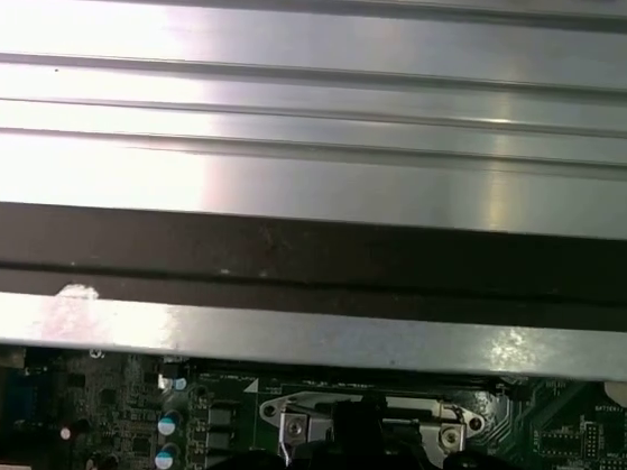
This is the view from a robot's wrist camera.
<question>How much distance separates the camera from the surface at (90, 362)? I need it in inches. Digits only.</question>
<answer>8.2</answer>
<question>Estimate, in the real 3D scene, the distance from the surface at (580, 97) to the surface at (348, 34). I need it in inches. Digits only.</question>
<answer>4.8</answer>
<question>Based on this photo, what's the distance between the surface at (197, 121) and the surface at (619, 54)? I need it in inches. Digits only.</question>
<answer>8.6</answer>
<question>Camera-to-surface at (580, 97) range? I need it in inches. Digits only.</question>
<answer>8.7</answer>
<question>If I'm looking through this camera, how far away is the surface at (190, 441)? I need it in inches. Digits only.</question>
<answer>8.0</answer>
